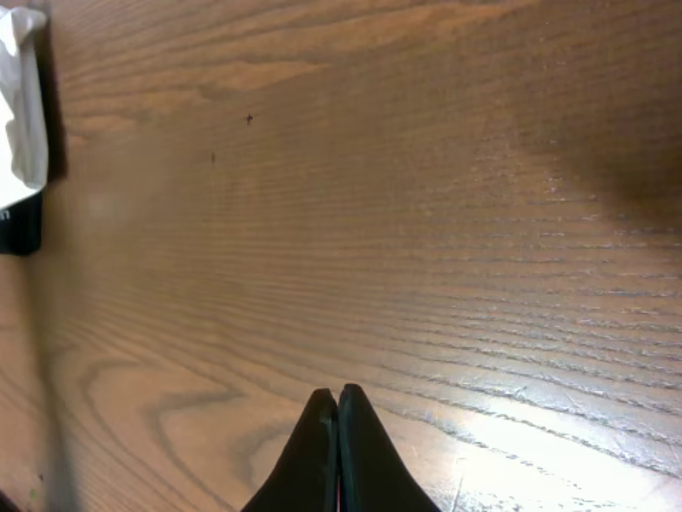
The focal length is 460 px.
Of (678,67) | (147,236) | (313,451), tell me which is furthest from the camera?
(147,236)

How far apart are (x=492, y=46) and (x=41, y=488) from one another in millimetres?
550

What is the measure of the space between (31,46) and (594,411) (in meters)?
0.553

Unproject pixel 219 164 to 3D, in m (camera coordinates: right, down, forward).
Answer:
(-0.075, -0.057, 0.283)

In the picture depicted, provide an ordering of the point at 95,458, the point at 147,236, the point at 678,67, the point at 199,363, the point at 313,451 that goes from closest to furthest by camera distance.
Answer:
the point at 313,451 → the point at 678,67 → the point at 199,363 → the point at 147,236 → the point at 95,458

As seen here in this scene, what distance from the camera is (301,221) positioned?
0.243 meters

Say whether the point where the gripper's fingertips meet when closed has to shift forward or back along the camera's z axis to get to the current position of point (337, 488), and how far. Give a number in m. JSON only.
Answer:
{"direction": "back", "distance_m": 0.018}

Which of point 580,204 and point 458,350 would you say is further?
point 458,350

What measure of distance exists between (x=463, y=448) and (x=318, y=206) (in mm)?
130

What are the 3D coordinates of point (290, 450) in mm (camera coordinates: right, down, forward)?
(-7, 28, 67)

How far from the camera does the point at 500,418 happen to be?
18.1 cm

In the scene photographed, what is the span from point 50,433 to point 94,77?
337 mm

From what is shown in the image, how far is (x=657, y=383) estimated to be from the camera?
0.494 ft

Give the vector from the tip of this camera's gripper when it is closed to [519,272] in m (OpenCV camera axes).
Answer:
(0.070, -0.028, 0.082)

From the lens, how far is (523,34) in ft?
0.573

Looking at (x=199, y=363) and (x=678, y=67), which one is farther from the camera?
(x=199, y=363)

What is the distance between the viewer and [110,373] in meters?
0.368

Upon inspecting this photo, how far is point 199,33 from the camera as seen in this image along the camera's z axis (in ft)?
0.965

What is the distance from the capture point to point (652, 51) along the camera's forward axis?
0.150 meters

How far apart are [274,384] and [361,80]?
166 millimetres

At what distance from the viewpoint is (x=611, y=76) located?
0.517 ft

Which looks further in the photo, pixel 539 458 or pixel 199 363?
pixel 199 363

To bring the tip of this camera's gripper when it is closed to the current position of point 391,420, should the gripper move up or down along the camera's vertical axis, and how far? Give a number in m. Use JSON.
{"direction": "down", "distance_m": 0.040}

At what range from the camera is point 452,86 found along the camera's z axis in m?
0.192

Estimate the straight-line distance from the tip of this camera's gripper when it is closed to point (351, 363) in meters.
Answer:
0.130

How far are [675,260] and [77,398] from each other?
17.53 inches

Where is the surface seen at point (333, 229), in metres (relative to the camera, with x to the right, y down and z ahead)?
(-0.004, -0.013, 0.230)
